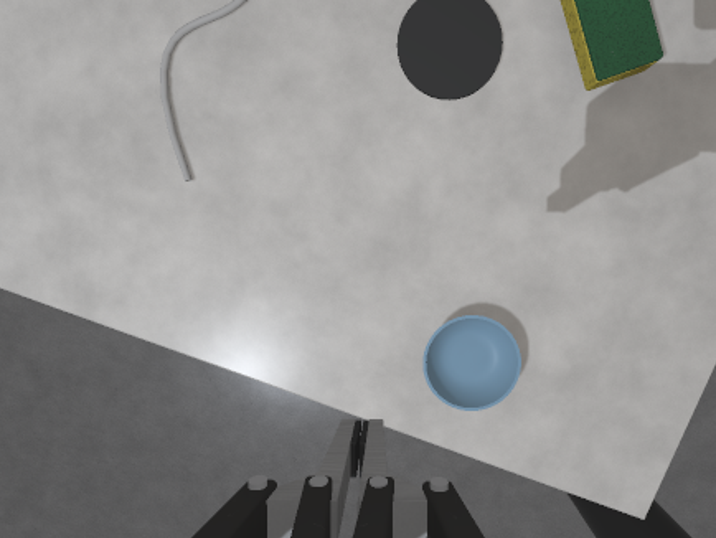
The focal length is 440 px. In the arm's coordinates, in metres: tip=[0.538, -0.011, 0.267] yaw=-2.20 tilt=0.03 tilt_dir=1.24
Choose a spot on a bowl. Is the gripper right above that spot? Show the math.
Bowl: pixel (472, 362)
Where the gripper would land: (390, 317)
Error right in the picture ~ 0.082 m
Error up in the picture ~ -0.041 m
Picture right, in the arm's axes = (cos(yaw), sin(yaw)) = (cos(-2.20), sin(-2.20)) = (-0.589, -0.808)
Picture up, in the arm's axes = (-sin(yaw), cos(yaw)) = (0.808, -0.589)
Move = error right * picture right + error up * picture up = 0.082 * (-0.589, -0.808) + (-0.041) * (0.808, -0.589) = (-0.081, -0.042) m
Target = tip + move = (0.538, -0.011) + (-0.081, -0.042) = (0.457, -0.053) m
Distance to move = sqrt((-0.081)**2 + (-0.042)**2) = 0.091 m
Lined up (within 0.02 m)? 0.091 >= 0.02, so no
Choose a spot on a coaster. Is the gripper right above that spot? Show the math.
Coaster: pixel (449, 47)
Where the gripper would land: (390, 317)
Error right in the picture ~ 0.050 m
Error up in the picture ~ 0.251 m
Picture right, in the arm's axes = (cos(yaw), sin(yaw)) = (cos(-2.20), sin(-2.20)) = (-0.589, -0.808)
Picture up, in the arm's axes = (-sin(yaw), cos(yaw)) = (0.808, -0.589)
Move = error right * picture right + error up * picture up = 0.050 * (-0.589, -0.808) + 0.251 * (0.808, -0.589) = (0.173, -0.188) m
Target = tip + move = (0.538, -0.011) + (0.173, -0.188) = (0.711, -0.199) m
Distance to move = sqrt(0.173**2 + (-0.188)**2) = 0.255 m
Lined up (within 0.02 m)? 0.255 >= 0.02, so no
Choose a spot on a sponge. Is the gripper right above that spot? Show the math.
Sponge: pixel (612, 38)
Where the gripper would land: (390, 317)
Error right in the picture ~ 0.185 m
Error up in the picture ~ 0.247 m
Picture right, in the arm's axes = (cos(yaw), sin(yaw)) = (cos(-2.20), sin(-2.20)) = (-0.589, -0.808)
Picture up, in the arm's axes = (-sin(yaw), cos(yaw)) = (0.808, -0.589)
Move = error right * picture right + error up * picture up = 0.185 * (-0.589, -0.808) + 0.247 * (0.808, -0.589) = (0.091, -0.295) m
Target = tip + move = (0.538, -0.011) + (0.091, -0.295) = (0.629, -0.306) m
Distance to move = sqrt(0.091**2 + (-0.295)**2) = 0.309 m
Lined up (within 0.02 m)? 0.309 >= 0.02, so no
